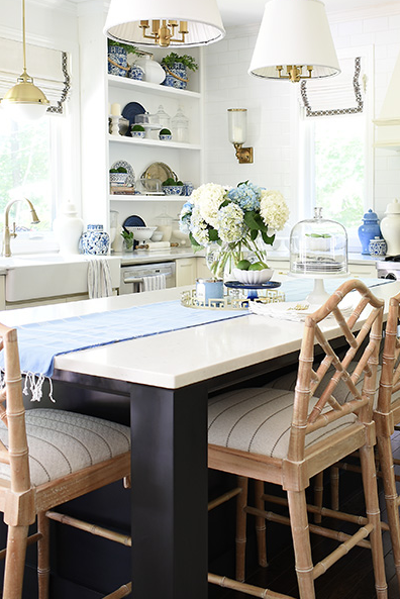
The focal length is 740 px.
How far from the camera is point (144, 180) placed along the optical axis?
5.94 meters

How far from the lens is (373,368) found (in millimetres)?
2196

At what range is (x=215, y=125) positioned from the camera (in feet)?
20.3

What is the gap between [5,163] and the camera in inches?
199

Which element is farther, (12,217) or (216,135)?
(216,135)

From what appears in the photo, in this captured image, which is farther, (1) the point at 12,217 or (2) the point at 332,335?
(1) the point at 12,217

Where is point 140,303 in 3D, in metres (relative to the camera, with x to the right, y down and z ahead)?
(-0.22, 0.01, 2.83)

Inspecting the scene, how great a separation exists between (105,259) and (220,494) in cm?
265

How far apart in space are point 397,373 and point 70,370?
3.62ft

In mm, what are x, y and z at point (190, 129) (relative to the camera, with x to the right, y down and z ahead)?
(-83, -1461, 6248)

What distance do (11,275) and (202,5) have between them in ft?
8.19

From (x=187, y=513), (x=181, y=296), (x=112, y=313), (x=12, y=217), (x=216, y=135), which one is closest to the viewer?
(x=187, y=513)

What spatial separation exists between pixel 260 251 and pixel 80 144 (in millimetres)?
2919

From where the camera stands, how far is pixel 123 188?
18.2 feet

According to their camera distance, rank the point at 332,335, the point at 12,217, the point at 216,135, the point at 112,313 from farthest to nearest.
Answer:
the point at 216,135
the point at 12,217
the point at 112,313
the point at 332,335

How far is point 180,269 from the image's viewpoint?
5.56 meters

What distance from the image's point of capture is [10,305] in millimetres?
4304

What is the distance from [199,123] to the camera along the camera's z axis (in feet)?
20.3

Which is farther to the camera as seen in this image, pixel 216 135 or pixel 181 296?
pixel 216 135

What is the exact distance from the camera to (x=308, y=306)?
2.57m

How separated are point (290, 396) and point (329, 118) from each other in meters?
3.84

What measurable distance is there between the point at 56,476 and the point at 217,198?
118 cm

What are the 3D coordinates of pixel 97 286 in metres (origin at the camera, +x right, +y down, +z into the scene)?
(-0.66, -0.09, 4.81)
